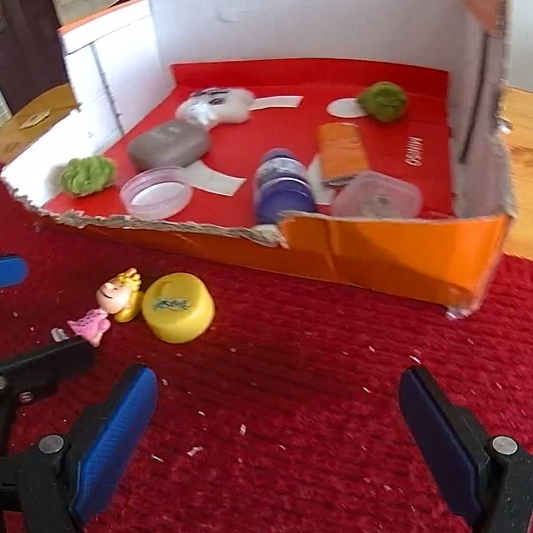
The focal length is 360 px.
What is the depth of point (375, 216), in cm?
16.0
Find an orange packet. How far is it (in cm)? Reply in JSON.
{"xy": [342, 150], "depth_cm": 19.9}
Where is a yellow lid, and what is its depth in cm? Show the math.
Position in the image: (178, 309)
Edges: (149, 326), (207, 289)
Span in pixels = sqrt((207 - 149)^2 + (326 - 289)^2) = 69 px
Actual span ≈ 2.9 cm
Distance = focal length * actual span / span in pixels = 360 * 2.9 / 69 = 15.1 cm
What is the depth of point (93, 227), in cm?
17.9
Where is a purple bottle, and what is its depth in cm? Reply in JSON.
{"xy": [279, 185], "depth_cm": 15.4}
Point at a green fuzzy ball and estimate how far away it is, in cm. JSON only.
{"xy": [384, 100], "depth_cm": 20.9}
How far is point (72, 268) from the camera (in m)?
0.185
